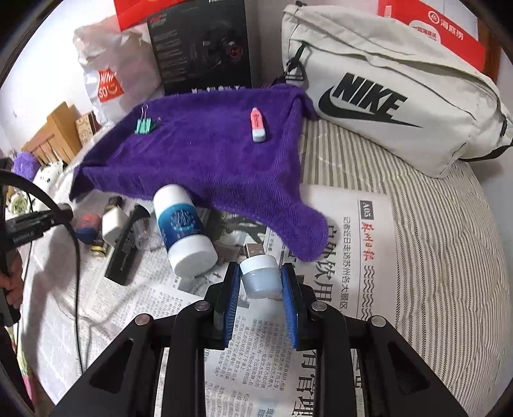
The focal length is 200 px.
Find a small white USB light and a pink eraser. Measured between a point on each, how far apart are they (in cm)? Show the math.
Small white USB light: at (259, 276), depth ≈ 11.1 cm
Pink eraser: at (257, 126), depth ≈ 23.5 cm
Difference across the image ≈ 15.2 cm
Depth difference = 23.5 − 11.1 = 12.4 cm
Distance = √(difference across the image² + depth difference²) = √(15.2² + 12.4²) = 19.6 cm
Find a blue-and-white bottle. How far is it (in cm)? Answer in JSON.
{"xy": [181, 225], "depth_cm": 13.6}
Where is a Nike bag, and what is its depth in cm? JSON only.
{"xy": [391, 87], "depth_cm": 15.3}
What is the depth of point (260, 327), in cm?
12.3
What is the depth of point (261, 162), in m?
0.208
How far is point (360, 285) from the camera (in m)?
0.131
